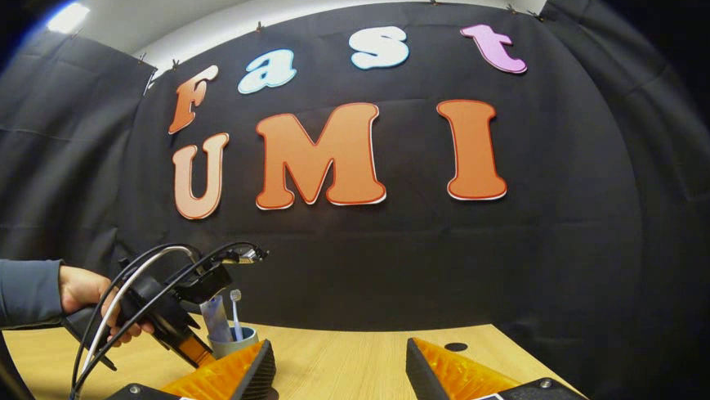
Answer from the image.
**Who's farther from the camera here, the spot at pixel (251, 265) or the spot at pixel (529, 159)? Return JSON.**
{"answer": "spot at pixel (251, 265)"}

**Estimate depth: the spot at pixel (520, 317). (in centimetres) Return JSON.**
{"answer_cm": 53.1}

**Is distance camera to the spot at pixel (212, 200) smaller than 200 cm? Return JSON.**
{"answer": true}

**With the spot at pixel (382, 398) as zero, what's the depth of the spot at pixel (317, 120)? (in centimetres) Return JSON.**
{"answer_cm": 39.7}

